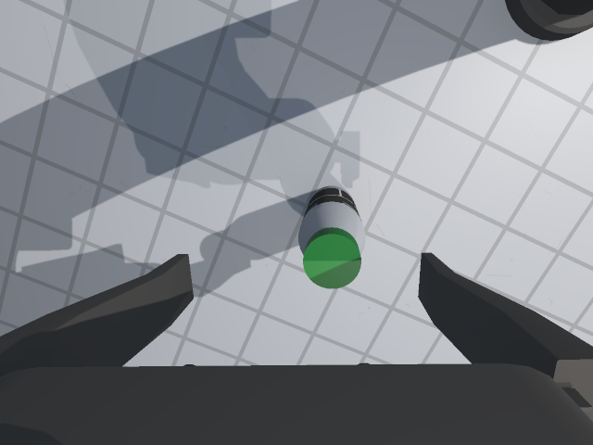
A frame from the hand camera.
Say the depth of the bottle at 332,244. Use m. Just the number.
0.160
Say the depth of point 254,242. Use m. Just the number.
0.308
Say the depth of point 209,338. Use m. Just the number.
0.338
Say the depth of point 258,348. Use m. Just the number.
0.335
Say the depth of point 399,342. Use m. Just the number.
0.318
